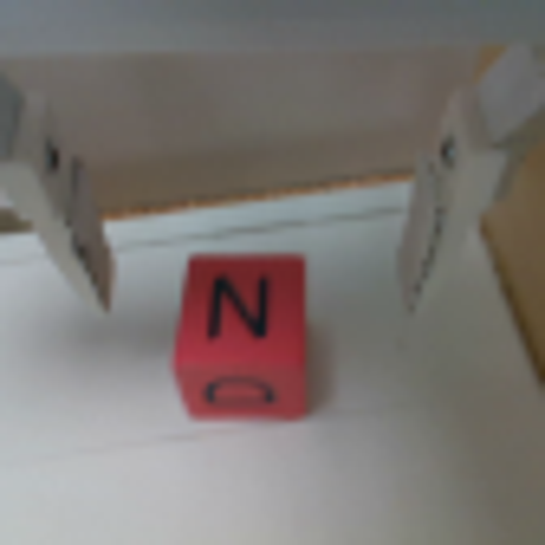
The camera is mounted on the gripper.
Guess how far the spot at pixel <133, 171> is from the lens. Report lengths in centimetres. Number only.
37.2
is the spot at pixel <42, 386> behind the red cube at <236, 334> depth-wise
yep
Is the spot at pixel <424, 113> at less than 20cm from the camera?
nope
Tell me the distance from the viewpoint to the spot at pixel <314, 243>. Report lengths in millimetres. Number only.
258
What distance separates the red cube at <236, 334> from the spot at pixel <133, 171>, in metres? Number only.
0.205
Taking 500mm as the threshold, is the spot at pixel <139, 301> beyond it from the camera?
nope
